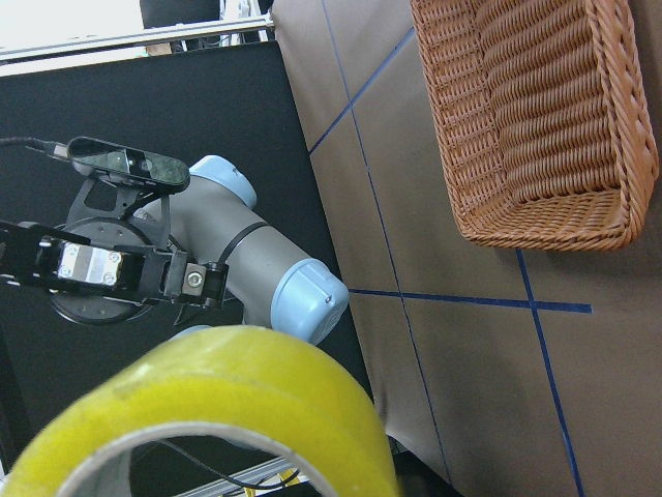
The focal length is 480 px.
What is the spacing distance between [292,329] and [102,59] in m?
1.157

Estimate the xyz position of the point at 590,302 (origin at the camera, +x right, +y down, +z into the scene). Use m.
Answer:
(0.265, 0.057, 0.490)

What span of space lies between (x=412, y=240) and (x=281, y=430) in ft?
2.516

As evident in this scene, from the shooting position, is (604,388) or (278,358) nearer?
(278,358)

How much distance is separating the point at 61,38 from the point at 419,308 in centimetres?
109.4

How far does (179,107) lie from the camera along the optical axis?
50.67 inches

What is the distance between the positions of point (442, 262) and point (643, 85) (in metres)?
0.428

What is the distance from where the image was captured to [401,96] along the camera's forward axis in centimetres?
75.6

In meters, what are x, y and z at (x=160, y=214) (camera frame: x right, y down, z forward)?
(-0.150, -0.028, 0.420)

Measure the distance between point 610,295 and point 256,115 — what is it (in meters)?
1.082

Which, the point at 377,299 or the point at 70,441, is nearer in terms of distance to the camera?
the point at 70,441

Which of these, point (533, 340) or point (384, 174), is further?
point (384, 174)

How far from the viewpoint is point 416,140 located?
0.749 metres

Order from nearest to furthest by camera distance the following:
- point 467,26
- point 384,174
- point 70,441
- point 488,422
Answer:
point 70,441, point 467,26, point 488,422, point 384,174

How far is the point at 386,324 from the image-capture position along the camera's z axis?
1098mm

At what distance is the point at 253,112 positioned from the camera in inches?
52.60

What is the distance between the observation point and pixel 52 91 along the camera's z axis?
1.210m

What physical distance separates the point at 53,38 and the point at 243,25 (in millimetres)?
479

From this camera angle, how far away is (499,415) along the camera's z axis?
2.364 feet

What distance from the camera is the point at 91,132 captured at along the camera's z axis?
1.229m

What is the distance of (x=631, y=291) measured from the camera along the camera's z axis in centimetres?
43.7

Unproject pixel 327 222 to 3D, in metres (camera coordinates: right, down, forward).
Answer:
(-0.014, -0.071, 1.365)

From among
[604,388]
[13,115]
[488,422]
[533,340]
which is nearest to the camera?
[604,388]
